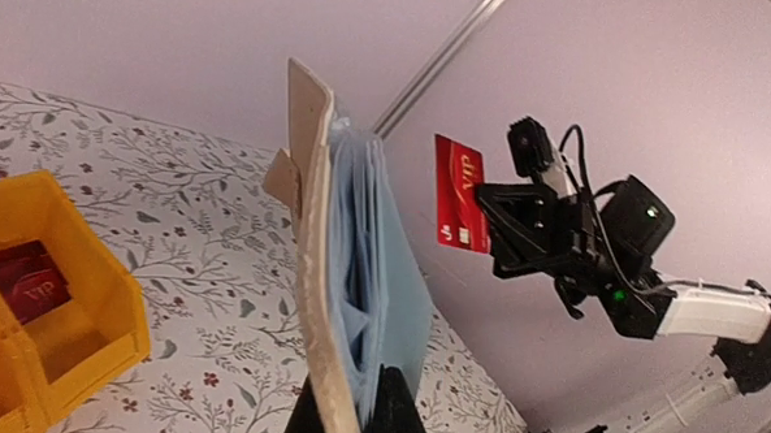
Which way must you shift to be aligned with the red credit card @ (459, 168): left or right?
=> Right.
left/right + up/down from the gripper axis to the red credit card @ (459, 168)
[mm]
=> Right by 79 mm; down by 58 mm.
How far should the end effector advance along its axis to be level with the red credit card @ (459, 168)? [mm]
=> ~234 mm.
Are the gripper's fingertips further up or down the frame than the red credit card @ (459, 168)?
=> Down.
